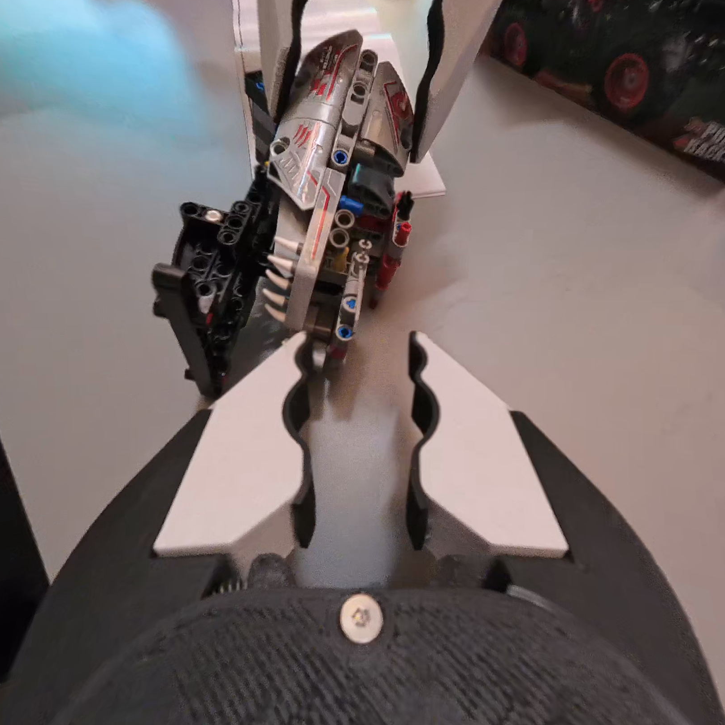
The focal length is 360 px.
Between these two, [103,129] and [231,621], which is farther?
[103,129]

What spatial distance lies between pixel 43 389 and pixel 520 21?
417 millimetres

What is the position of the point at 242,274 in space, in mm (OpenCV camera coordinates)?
(-47, -35, 143)

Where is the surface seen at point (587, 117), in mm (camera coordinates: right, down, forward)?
(178, -193, 288)

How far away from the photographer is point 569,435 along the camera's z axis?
0.171 meters

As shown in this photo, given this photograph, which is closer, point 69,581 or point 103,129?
point 69,581

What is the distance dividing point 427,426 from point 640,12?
0.325 metres

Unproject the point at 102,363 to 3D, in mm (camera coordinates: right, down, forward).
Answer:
(-129, 1, 180)

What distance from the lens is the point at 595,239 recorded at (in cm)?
22.9

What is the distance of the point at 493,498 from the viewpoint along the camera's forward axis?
7.0 centimetres

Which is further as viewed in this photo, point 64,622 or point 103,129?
point 103,129

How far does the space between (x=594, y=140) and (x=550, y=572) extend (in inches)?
12.98

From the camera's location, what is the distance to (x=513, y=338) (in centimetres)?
19.4

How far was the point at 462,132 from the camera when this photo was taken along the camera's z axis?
27.6cm

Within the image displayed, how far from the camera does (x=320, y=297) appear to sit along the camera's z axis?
15.2cm

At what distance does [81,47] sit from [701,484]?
1.741 ft

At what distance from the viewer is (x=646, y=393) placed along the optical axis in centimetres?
18.1

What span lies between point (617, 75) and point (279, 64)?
0.270m

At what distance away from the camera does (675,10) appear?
0.228m

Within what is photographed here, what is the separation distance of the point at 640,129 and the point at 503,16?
0.145 meters

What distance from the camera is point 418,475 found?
7.5cm
